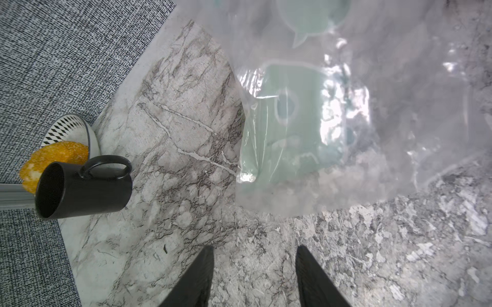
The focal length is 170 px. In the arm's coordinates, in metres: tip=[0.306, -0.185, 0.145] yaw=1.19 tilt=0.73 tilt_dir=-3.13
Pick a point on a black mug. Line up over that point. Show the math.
Black mug: pixel (89, 189)
Where the gripper would land: (286, 218)
Error right in the image ≈ -0.297 m
Error up in the image ≈ 0.037 m
Image right, in the arm's axes = (cos(yaw), sin(yaw)) = (cos(1.19), sin(1.19)) = (0.372, 0.928)
Image up, in the arm's axes = (-sin(yaw), cos(yaw)) = (-0.928, 0.372)
Move = error right * image right + error up * image up = -0.297 * (0.372, 0.928) + 0.037 * (-0.928, 0.372) = (-0.145, -0.262) m
Target = tip + move = (0.306, -0.185) + (-0.145, -0.262) = (0.161, -0.447) m
Length of the move = sqrt((-0.145)^2 + (-0.262)^2) = 0.299 m
Lined up before the move (within 0.02 m)? 0.299 >= 0.02, so no
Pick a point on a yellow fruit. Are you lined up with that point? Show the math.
Yellow fruit: pixel (65, 151)
Where the gripper would land: (286, 218)
Error right in the image ≈ -0.390 m
Error up in the image ≈ 0.102 m
Image right, in the arm's axes = (cos(yaw), sin(yaw)) = (cos(1.19), sin(1.19)) = (0.372, 0.928)
Image up, in the arm's axes = (-sin(yaw), cos(yaw)) = (-0.928, 0.372)
Move = error right * image right + error up * image up = -0.390 * (0.372, 0.928) + 0.102 * (-0.928, 0.372) = (-0.240, -0.324) m
Target = tip + move = (0.306, -0.185) + (-0.240, -0.324) = (0.066, -0.509) m
Length of the move = sqrt((-0.240)^2 + (-0.324)^2) = 0.403 m
Lined up (within 0.02 m)? 0.403 >= 0.02, so no
